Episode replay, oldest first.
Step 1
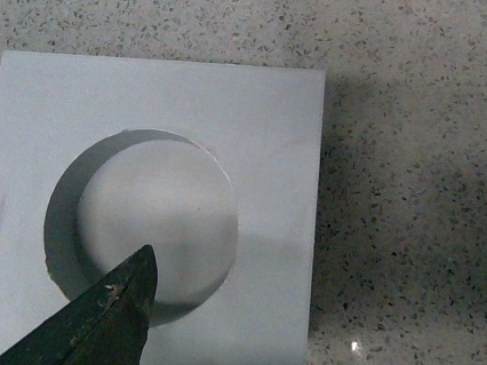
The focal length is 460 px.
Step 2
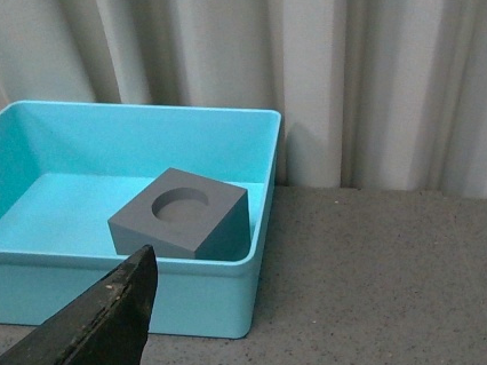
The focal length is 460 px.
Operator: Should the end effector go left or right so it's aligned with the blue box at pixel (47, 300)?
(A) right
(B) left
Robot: B
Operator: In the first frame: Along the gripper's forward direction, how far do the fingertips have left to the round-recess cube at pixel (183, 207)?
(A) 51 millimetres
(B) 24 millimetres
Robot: B
